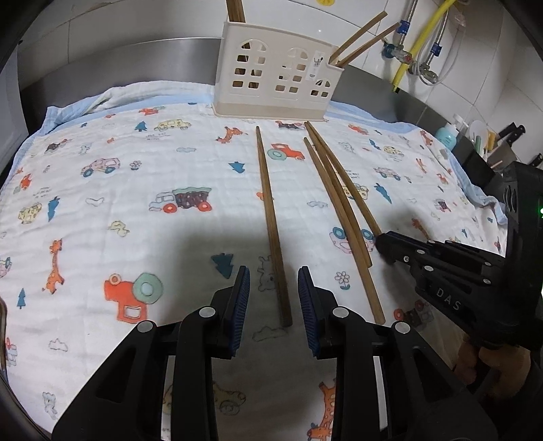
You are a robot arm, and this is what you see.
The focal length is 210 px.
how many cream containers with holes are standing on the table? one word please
one

What's the depth to the printed cloth @ (135, 210)?
The range from the camera to the printed cloth @ (135, 210) is 14.4 centimetres.

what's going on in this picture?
thin wooden sticks lie on a cloth printed with trucks and animals, with a cream perforated holder at the back and a black gripper in front.

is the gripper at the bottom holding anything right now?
no, it looks open and empty

Tell me if the cream house-shaped utensil holder @ (274, 71) is beyond 10 centimetres from the camera. (yes/no)
yes

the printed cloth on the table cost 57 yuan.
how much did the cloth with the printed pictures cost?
57 yuan

